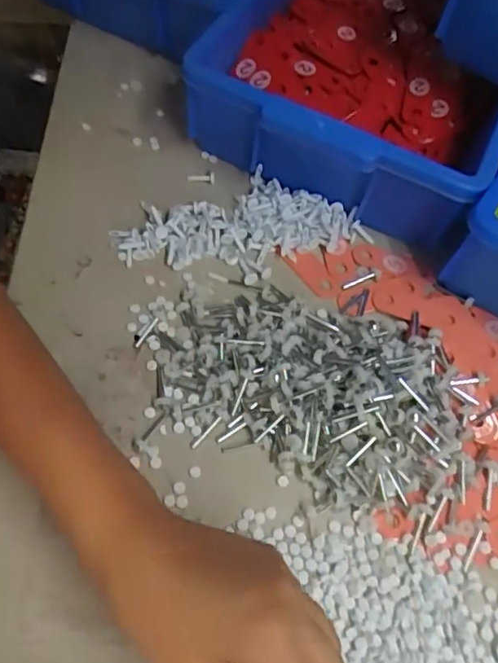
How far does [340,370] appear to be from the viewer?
1.310 ft

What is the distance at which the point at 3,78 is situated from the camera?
0.845 m

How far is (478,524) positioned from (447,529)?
0.072 feet

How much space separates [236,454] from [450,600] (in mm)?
154

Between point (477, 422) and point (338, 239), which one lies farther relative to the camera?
point (338, 239)

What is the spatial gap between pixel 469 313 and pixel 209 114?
0.251 meters

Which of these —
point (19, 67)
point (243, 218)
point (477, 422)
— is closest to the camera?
point (477, 422)

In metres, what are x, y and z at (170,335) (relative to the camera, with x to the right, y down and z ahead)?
(-0.058, 0.002, 0.419)

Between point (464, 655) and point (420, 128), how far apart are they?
37.5 centimetres

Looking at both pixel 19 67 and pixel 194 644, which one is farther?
pixel 19 67

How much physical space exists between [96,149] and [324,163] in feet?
0.669

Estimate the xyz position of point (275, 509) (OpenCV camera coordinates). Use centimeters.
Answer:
(1.6, 11.3, 38.2)

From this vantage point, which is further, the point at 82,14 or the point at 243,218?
the point at 82,14

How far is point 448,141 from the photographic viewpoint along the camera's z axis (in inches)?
18.69

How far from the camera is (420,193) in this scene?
0.409 m

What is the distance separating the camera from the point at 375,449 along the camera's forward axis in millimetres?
377

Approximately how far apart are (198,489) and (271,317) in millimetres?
133

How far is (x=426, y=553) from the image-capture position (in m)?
0.376

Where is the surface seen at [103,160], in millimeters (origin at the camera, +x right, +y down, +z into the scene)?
(-130, -153, 487)

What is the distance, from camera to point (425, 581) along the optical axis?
369 millimetres

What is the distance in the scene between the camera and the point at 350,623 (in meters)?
0.357

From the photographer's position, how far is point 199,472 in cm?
38.4

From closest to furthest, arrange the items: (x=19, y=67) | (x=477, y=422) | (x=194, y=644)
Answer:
(x=194, y=644)
(x=477, y=422)
(x=19, y=67)
